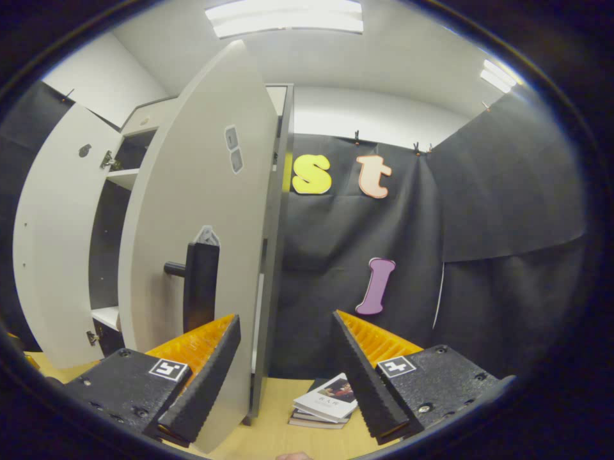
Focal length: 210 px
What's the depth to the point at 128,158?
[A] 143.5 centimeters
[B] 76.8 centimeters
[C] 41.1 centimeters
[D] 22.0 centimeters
C
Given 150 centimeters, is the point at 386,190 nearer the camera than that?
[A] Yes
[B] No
A
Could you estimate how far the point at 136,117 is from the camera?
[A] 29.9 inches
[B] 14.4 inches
B
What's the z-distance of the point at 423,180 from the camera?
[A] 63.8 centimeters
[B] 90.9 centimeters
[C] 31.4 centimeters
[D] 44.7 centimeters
B
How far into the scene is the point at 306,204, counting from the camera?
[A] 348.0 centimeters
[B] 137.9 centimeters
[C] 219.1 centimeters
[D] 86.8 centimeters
D
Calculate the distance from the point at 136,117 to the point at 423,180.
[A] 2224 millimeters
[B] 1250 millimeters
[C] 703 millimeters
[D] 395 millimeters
B
